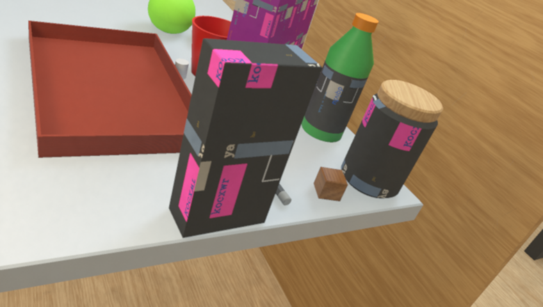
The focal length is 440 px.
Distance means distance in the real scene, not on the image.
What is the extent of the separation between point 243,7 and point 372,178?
263 mm

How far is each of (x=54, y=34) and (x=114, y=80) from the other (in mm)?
134

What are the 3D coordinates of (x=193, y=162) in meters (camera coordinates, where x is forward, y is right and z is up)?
(0.357, -0.064, -0.007)

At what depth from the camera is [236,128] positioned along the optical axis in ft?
1.121

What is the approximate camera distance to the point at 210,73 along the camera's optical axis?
1.044ft

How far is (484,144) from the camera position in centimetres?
83.3

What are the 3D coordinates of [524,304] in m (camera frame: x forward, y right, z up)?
(1.783, 1.033, -0.618)

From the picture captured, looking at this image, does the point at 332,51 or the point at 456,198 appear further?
the point at 456,198

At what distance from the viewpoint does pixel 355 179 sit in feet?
1.720

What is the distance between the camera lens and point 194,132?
351 millimetres

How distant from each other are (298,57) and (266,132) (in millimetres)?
65

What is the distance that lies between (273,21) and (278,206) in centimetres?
23.0

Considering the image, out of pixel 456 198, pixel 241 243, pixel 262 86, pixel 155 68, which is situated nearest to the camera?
pixel 262 86

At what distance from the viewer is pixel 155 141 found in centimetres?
47.1

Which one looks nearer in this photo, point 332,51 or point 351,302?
point 332,51

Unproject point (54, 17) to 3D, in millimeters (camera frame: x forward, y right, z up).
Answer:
(694, -345, 216)

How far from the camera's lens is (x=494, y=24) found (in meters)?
0.805

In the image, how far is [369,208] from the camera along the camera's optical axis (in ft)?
1.676

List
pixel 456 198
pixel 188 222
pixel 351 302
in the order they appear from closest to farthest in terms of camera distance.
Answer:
pixel 188 222
pixel 456 198
pixel 351 302

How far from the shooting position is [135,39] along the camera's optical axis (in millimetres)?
680

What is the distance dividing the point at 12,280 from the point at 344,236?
96.3cm

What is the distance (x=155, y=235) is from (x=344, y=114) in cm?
31.3
